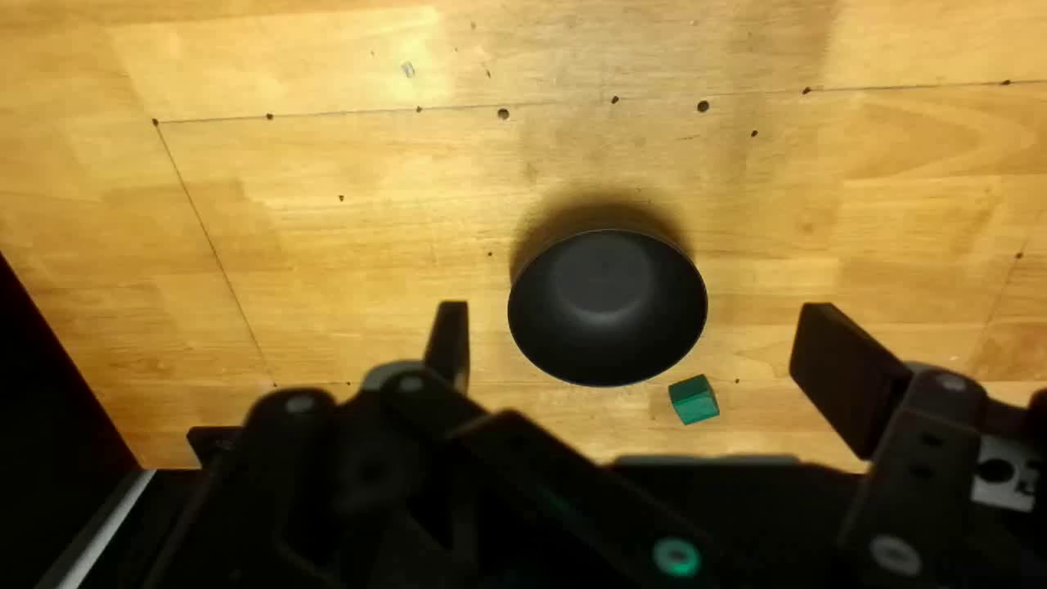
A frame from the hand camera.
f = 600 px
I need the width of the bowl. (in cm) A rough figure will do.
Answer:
18
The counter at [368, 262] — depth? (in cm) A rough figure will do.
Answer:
60
